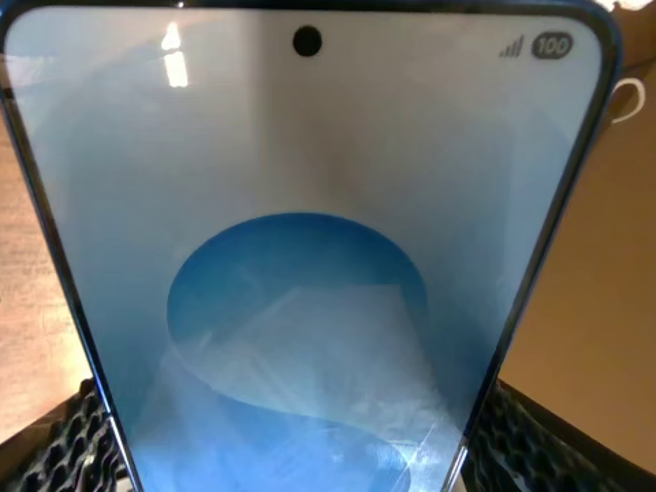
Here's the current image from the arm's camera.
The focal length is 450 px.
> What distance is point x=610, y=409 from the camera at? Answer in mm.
818 mm or so.
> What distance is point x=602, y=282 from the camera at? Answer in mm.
850 mm or so.
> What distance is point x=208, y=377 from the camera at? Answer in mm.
79 mm or so.
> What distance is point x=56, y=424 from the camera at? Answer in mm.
69 mm or so.
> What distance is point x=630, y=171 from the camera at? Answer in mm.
834 mm or so.
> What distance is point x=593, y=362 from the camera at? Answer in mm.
843 mm or so.
